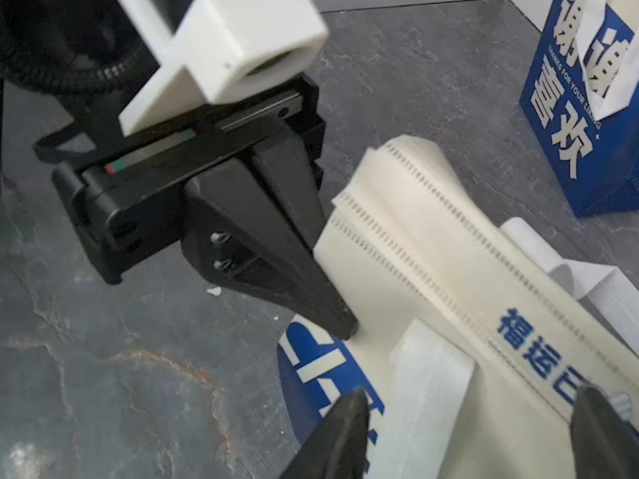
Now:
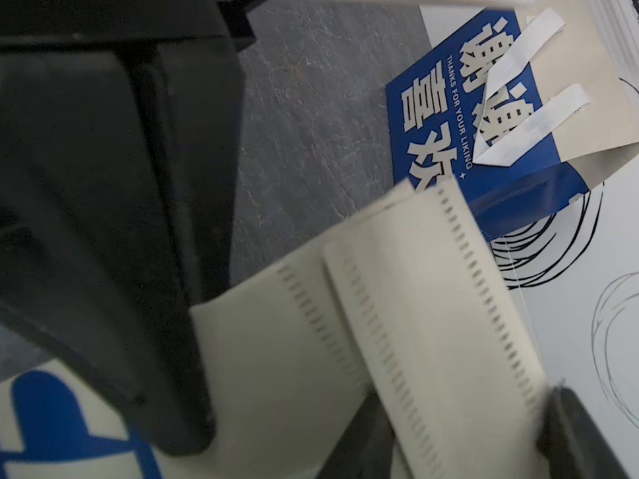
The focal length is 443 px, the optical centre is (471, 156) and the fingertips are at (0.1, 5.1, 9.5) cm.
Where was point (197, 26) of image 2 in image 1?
[269, 131]
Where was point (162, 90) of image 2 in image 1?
[261, 164]
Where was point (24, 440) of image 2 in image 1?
[297, 356]
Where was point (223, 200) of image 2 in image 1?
[313, 205]
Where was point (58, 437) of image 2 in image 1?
[305, 349]
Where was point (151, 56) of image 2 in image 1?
[253, 152]
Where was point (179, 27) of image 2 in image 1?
[261, 135]
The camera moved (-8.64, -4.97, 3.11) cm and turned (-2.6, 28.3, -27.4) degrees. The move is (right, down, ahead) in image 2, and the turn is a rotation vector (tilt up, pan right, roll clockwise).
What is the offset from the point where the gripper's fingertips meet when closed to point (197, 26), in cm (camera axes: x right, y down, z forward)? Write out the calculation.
Match in image 1: (269, 131)
Lens distortion: small
Without the rotation = (269, 131) rotated by (2.6, -28.3, 27.4) degrees = (-37, -108)
Disparity in x = -37 - 197 = -234 px
Pixels from centre = -37 - 471 = -508 px
Depth = (focal length * move right - pixels from centre * move ahead) / disparity = (443 * (-8.64) - (-508) * 3.11) / (-234) = (-3827.52 - (-1579.88)) / (-234) = -2247.64 / (-234) = 9.6 cm
Right of the camera ≈ -5.9 cm
Down from the camera ≈ -2.6 cm
Offset = (right, down, depth) - fingertips = (-5.9, -2.6, 9.6) - (0.1, 5.1, 9.5) = (-6.0, -7.7, 0.1) cm
If I closed now, would that point be between the fingertips? no
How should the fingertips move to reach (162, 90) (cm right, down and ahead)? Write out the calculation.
Match in image 1: (261, 164)
Lens distortion: small
Without the rotation = (261, 164) rotated by (2.6, -28.3, 27.4) degrees = (-80, -75)
Disparity in x = -80 - 162 = -242 px
Pixels from centre = -80 - 471 = -551 px
Depth = (focal length * move right - pixels from centre * move ahead) / disparity = (443 * (-8.64) - (-551) * 3.11) / (-242) = (-3827.52 - (-1713.61)) / (-242) = -2113.91 / (-242) = 8.7 cm
Right of the camera = (x - centre x) * depth / focal length = (162 - 471) * 8.7 / 443 = -6.1 cm
Down from the camera = (y - centre y) * depth / focal length = (90 - 156) * 8.7 / 443 = -1.3 cm
Offset = (right, down, depth) - fingertips = (-6.1, -1.3, 8.7) - (0.1, 5.1, 9.5) = (-6.2, -6.4, -0.8) cm
If I closed now, would that point be between the fingertips? no
